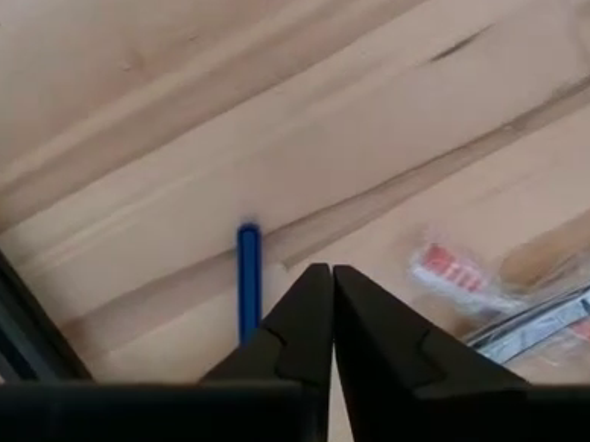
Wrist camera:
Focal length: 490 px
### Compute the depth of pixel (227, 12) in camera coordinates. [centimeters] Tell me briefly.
About 18.9 centimetres from the camera.

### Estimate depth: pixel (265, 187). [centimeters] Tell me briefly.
I'd estimate 20.7 centimetres.

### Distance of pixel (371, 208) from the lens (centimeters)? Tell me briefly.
Roughly 21.2 centimetres.

